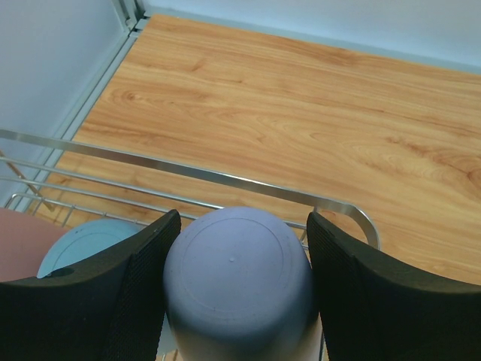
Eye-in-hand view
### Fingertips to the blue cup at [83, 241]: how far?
7.6cm

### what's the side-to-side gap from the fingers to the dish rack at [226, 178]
left 1.0cm

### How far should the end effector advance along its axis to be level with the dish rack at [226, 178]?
3.5cm

